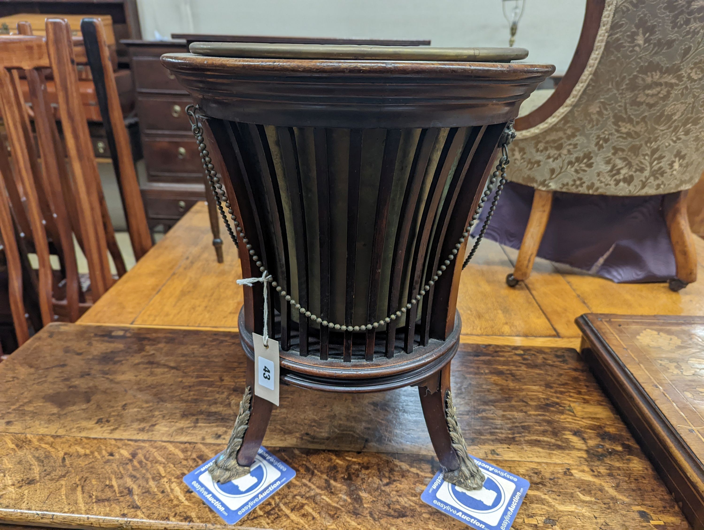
(1) Tell me the distance from the camera to the beaded brass swag chain at x=414, y=301. (Unit: cm)
Solution: That's 66.9 cm.
(2) As seen in the photo, which lies farther from the camera: the moulded wooden rim at x=355, y=90 or point x=534, y=441?
Solution: It's point x=534, y=441.
(3) For this image, is the mahogany jardiniere at x=352, y=208 less than 81 cm away from the camera? Write 1 for yes and 0 for no.
Solution: 1
(4) Give the range difference of point x=698, y=352 relative to point x=376, y=160. (Unit: cm)
Solution: Point x=698, y=352 is 40.5 cm farther back.
(5) i need the depth for the white string tie at x=266, y=300
(Unit: cm)
Solution: 65.9 cm.
(6) Let me know the depth of point x=116, y=409. (Unit: cm)
Solution: Maybe 90.4 cm.
